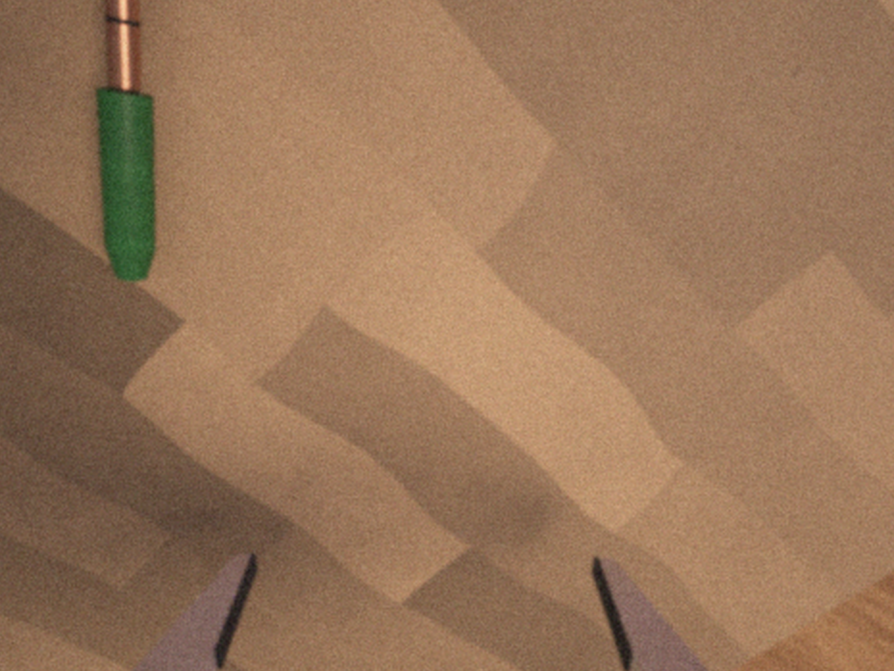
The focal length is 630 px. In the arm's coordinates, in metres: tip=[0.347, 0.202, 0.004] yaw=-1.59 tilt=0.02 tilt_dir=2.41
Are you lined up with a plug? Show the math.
Plug: at (125, 122)
Where the gripper would land: (426, 506)
Offset right in the image ≈ -0.064 m
Offset up in the image ≈ 0.104 m
Image right, in the arm's axes = (cos(yaw), sin(yaw)) = (cos(-1.59), sin(-1.59)) = (-0.019, -1.000)
Image up, in the arm's axes = (-sin(yaw), cos(yaw)) = (1.000, -0.019)
Move = offset right × image right + offset up × image up = -0.064 × (-0.019, -1.000) + 0.104 × (1.000, -0.019) = (0.105, 0.062) m
Target = tip + move = (0.347, 0.202) + (0.105, 0.062) = (0.452, 0.264) m
Distance to move = √(0.105² + 0.062²) = 0.122 m
Lined up (within 0.02 m)? 0.122 ≥ 0.02, so no
